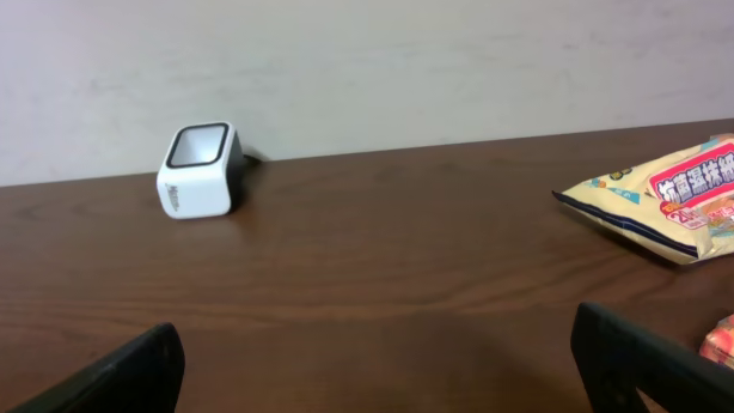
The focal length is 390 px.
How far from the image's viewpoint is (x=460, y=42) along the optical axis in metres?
0.53

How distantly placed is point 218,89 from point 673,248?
569 mm

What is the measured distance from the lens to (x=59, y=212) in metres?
0.54

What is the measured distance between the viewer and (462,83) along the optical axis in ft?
1.82

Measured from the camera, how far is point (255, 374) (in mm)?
287

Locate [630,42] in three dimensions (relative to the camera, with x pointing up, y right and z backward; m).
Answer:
(0.222, 0.356, -0.521)

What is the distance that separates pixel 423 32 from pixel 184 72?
0.34 metres

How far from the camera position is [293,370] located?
0.29 m

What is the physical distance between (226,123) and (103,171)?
276 millimetres

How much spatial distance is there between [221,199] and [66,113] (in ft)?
1.09

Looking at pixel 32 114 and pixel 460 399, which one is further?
pixel 32 114

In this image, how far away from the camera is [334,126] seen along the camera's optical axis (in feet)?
1.94

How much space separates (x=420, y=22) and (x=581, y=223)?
32.4 centimetres

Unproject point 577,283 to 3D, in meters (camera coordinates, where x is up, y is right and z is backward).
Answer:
(-0.066, 0.182, -0.335)

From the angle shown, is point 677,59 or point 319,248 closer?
point 319,248

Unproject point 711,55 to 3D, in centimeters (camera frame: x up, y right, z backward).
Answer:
(20.6, 47.1, -52.7)

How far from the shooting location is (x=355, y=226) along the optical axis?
17.31 inches

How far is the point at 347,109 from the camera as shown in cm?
57.8

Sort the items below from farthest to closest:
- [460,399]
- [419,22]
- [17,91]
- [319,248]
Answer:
[17,91]
[419,22]
[319,248]
[460,399]

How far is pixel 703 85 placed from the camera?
0.55 meters

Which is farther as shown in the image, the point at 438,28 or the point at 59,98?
the point at 59,98

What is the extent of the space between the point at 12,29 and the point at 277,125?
38.3cm

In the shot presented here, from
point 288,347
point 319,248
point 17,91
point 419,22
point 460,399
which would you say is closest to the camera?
point 460,399
